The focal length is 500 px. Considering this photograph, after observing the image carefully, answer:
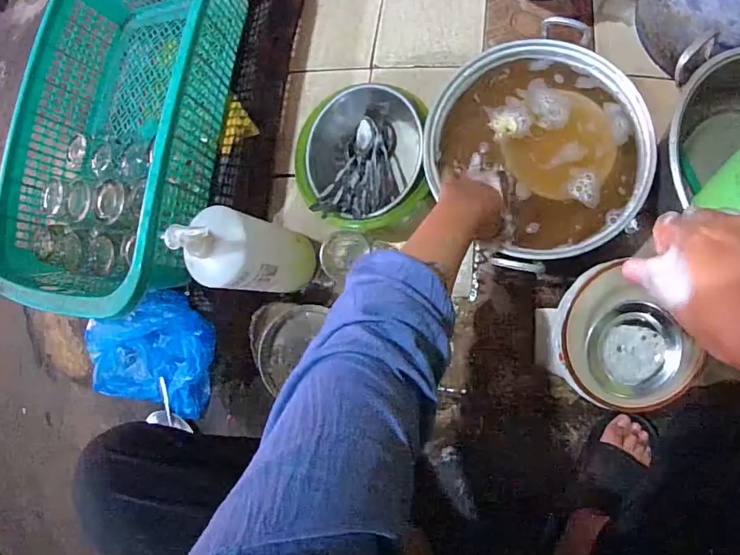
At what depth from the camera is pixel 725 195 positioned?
1.388 ft

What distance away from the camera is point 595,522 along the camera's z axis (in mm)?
497

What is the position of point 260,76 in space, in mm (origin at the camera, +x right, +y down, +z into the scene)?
(-209, -343, 816)

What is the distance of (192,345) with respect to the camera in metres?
0.74

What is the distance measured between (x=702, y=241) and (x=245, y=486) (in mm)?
268

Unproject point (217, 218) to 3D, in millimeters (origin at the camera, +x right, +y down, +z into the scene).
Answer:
(-203, -73, 631)

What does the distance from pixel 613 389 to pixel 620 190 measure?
0.27 m

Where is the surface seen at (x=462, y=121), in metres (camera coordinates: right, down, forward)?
(0.119, -0.208, 0.636)

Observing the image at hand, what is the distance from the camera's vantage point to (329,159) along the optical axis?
0.77 m

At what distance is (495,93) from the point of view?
623 mm

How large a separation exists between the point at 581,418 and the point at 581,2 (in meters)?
0.73

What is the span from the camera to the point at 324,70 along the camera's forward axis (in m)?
0.87

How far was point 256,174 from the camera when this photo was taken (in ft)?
2.67

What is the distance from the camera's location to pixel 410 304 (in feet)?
1.28

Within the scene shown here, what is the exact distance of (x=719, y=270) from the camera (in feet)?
0.61

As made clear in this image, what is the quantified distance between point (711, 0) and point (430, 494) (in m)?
0.81
